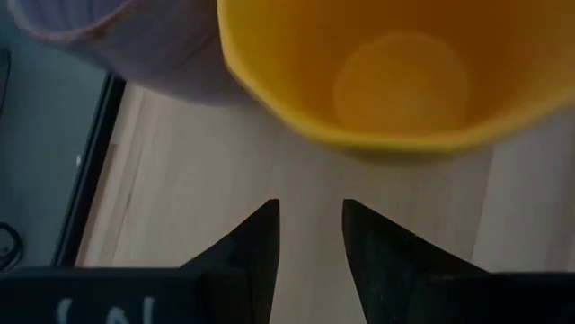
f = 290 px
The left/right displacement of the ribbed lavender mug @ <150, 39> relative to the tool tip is 5.4 centimetres to the left.
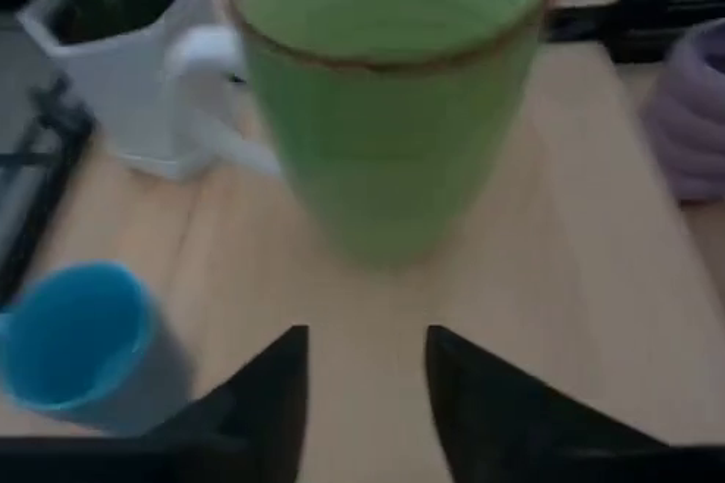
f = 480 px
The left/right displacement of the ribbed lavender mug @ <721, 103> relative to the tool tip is 23.9 centimetres to the right.
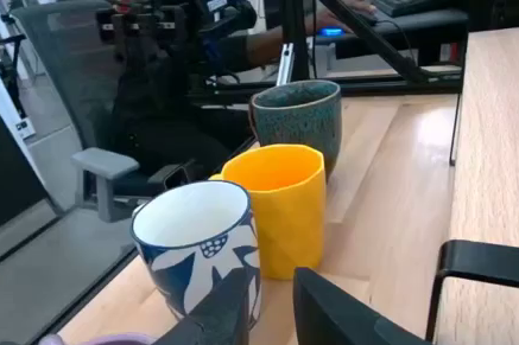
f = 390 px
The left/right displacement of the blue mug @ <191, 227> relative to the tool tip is 4.4 centimetres to the left.
